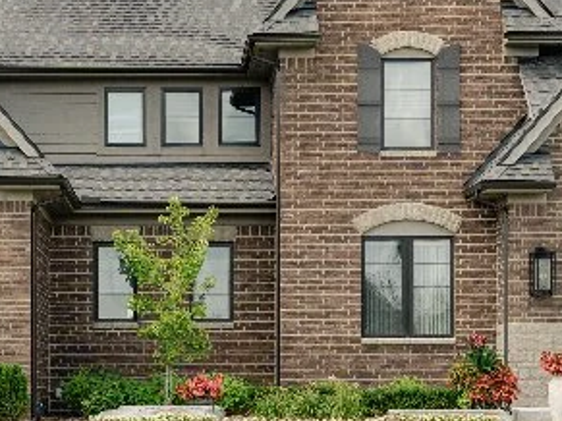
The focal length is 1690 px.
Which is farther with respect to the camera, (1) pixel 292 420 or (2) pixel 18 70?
(2) pixel 18 70

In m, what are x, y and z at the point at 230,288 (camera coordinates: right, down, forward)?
(-0.83, 1.29, 27.82)

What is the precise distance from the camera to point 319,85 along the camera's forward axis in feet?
86.4

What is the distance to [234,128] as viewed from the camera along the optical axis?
29.0 m

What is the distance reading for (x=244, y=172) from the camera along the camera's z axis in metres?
28.3

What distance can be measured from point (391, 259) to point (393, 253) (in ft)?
0.31

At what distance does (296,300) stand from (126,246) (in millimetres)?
2817

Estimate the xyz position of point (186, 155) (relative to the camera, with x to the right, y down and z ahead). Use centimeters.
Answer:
(-162, -94, 2888)

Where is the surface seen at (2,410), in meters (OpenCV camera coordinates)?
(-3.92, 2.83, 23.55)

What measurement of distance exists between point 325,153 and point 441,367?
12.3ft

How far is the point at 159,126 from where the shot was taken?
2883 cm

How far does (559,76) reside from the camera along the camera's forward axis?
2646 centimetres

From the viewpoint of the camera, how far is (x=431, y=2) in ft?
86.8

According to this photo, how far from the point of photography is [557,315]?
25.2m

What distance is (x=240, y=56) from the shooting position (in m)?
28.5

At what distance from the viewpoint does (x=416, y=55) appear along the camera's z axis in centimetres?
2650

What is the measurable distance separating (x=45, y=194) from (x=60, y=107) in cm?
419

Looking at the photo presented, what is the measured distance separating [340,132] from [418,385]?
4204 mm

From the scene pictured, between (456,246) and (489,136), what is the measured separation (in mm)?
1775
